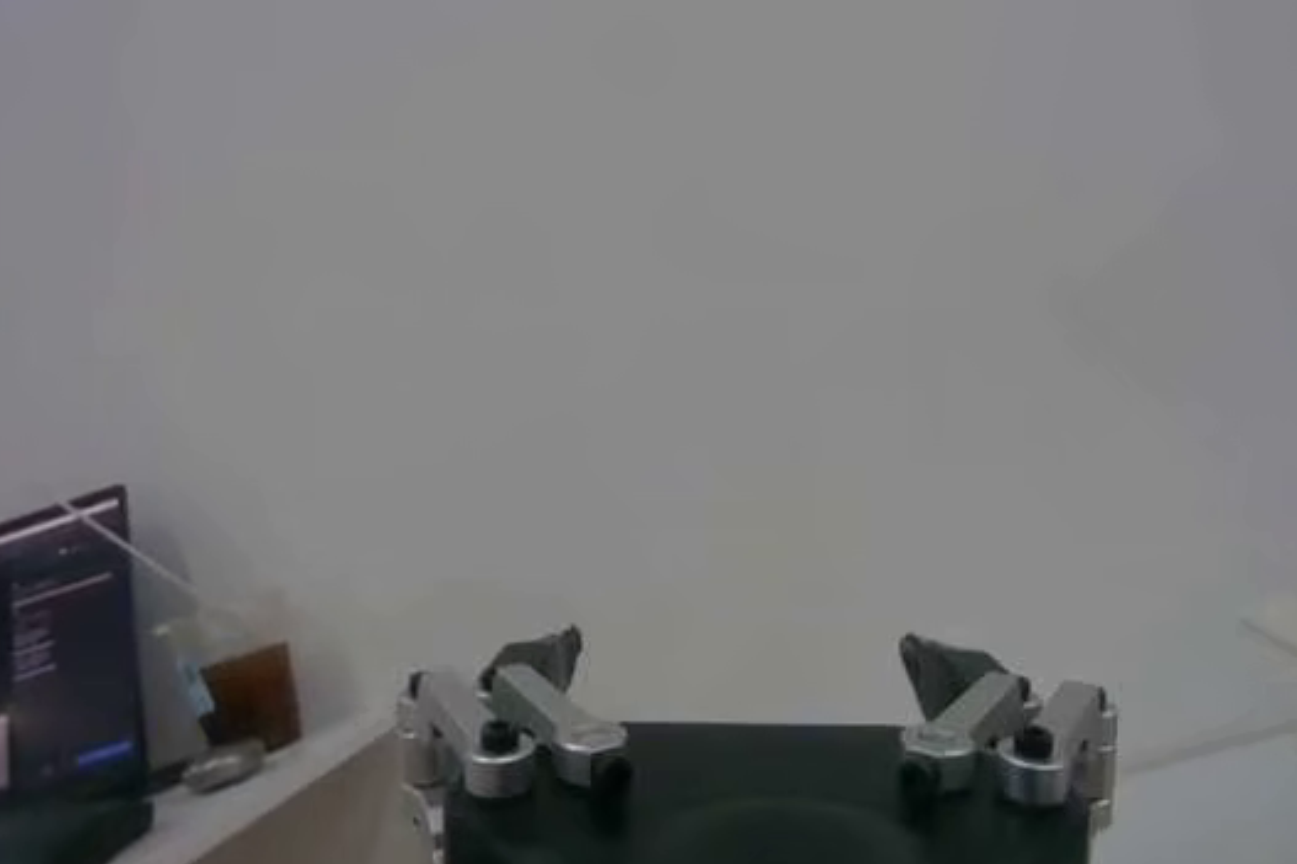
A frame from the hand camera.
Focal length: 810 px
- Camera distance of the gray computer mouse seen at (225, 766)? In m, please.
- Approximately 0.558 m
